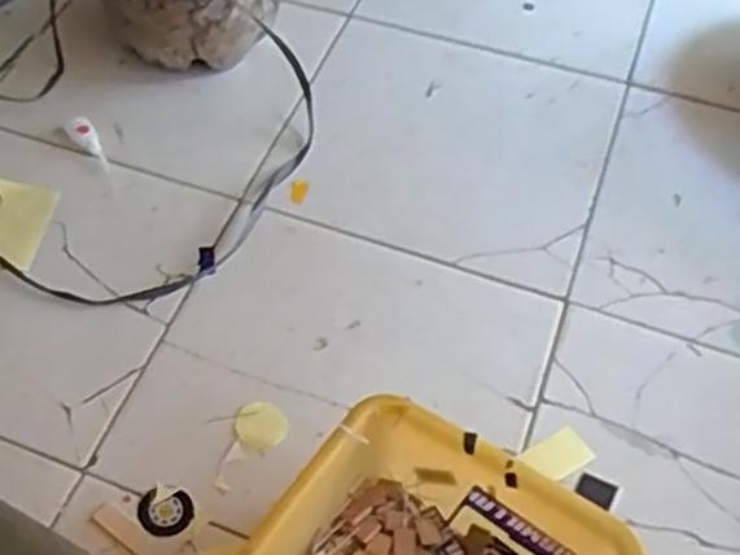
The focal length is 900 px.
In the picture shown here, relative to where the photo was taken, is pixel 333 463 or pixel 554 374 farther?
pixel 554 374

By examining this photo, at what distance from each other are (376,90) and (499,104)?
0.16 meters

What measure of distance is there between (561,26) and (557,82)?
11.7 cm

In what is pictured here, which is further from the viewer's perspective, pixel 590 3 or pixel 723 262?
pixel 590 3

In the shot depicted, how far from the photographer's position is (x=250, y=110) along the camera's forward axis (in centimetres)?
117.0

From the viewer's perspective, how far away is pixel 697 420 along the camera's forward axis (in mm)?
958

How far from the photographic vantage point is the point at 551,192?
113.1 cm

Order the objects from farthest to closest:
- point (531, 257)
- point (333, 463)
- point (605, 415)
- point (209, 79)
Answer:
1. point (209, 79)
2. point (531, 257)
3. point (605, 415)
4. point (333, 463)

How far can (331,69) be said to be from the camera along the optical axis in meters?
1.25

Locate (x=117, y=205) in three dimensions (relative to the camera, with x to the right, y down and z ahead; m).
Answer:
(-0.309, -0.088, 1.077)

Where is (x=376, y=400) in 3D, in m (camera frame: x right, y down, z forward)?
(0.005, 0.110, 0.802)

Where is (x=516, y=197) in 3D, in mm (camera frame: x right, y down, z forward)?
(171, -93, 1118)

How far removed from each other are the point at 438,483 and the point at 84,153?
2.033ft

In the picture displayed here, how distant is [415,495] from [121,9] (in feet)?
2.41

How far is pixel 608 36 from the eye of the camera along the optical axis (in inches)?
51.71

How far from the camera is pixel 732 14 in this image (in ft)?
4.55

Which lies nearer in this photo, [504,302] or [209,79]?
[504,302]

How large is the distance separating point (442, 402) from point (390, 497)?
0.480ft

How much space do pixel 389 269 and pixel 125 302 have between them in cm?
30.2

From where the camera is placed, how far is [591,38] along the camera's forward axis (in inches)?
51.57

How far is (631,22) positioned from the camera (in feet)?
4.37

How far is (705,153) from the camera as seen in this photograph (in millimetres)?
1192

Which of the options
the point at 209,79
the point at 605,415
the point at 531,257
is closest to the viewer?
the point at 605,415
